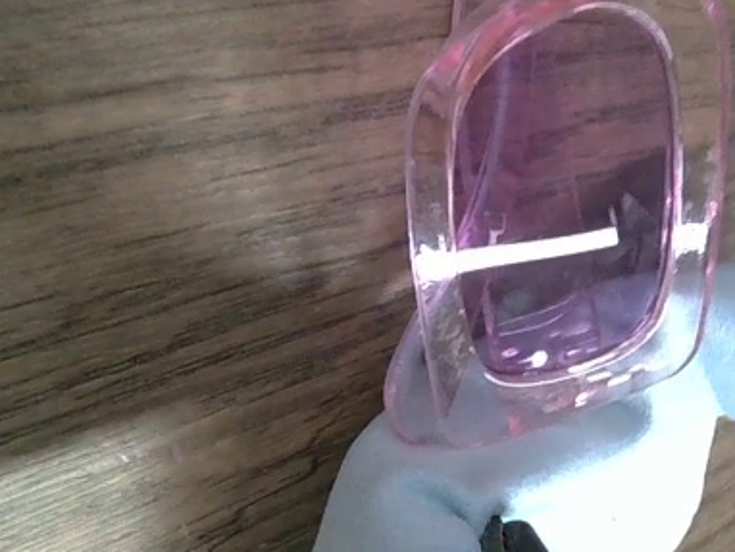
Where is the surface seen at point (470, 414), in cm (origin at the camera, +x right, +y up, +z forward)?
(1.5, -2.0, 10.7)

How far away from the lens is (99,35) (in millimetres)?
85

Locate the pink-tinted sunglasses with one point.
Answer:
(560, 189)

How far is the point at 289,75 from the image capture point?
9.7 cm

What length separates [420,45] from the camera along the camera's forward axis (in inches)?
4.10

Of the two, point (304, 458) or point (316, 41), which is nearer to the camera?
point (316, 41)

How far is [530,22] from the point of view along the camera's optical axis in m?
0.108

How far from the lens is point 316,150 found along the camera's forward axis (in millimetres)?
102

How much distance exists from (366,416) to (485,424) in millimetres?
22

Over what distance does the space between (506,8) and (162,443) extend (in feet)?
0.253

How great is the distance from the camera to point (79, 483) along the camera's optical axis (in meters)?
0.101

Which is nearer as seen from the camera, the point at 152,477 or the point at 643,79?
the point at 152,477

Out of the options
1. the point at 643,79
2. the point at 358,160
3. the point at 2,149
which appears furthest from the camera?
the point at 643,79

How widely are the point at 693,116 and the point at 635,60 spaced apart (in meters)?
0.020

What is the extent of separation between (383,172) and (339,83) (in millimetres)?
14

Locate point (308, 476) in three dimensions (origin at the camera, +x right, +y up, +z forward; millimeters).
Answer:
(-9, -31, 119)

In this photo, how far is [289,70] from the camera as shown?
0.317 ft

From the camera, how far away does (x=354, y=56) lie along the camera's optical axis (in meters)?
0.100
